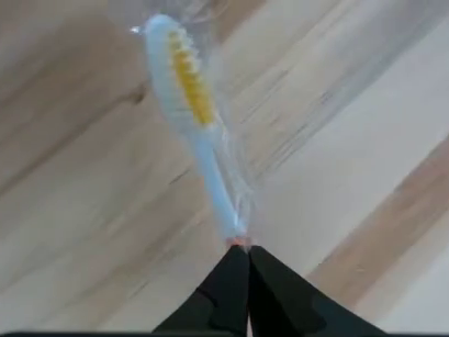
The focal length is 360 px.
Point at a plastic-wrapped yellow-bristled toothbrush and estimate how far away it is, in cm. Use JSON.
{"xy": [182, 89], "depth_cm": 12.6}
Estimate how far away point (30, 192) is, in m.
0.115
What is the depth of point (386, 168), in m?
0.155
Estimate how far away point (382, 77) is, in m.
0.151
